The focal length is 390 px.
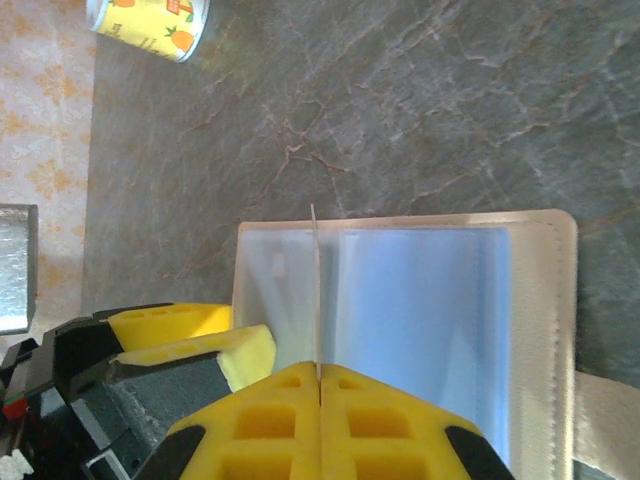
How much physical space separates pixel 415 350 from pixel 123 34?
0.284m

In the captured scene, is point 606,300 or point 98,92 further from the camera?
point 98,92

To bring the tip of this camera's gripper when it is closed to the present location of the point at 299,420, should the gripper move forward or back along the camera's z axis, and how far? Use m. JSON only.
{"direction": "back", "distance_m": 0.026}

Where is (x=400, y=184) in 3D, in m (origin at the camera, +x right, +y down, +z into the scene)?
(0.028, -0.019, 0.145)

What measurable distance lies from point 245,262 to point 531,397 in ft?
0.472

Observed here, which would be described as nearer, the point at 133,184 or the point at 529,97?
the point at 529,97

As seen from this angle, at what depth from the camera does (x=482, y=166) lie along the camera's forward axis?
0.400 feet

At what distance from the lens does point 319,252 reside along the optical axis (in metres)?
0.166

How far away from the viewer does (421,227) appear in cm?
13.3

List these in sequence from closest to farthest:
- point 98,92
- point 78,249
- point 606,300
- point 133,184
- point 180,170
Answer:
point 606,300 → point 180,170 → point 133,184 → point 98,92 → point 78,249

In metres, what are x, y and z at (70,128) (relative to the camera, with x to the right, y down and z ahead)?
(-0.384, -0.164, 0.587)

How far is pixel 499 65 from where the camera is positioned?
120 millimetres

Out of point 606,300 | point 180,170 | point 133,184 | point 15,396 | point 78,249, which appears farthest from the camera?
point 78,249

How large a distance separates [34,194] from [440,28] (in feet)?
2.023

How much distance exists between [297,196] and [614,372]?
137mm

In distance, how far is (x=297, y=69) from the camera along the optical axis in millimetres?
196

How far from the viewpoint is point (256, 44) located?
0.744ft

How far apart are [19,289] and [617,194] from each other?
0.177 meters

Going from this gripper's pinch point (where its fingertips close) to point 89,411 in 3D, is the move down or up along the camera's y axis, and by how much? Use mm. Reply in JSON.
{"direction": "down", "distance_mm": 21}

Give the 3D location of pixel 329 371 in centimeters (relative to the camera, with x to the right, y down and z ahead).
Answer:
(0.1, 2.9, 8.5)

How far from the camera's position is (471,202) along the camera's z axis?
0.124 m

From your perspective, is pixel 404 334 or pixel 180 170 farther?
pixel 180 170

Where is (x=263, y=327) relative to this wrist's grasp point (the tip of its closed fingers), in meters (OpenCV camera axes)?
(-0.028, 0.006, 0.083)

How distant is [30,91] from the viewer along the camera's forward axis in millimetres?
556

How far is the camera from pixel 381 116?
0.504 feet

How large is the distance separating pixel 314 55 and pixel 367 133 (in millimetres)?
58

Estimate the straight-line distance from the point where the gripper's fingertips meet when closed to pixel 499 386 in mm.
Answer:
49
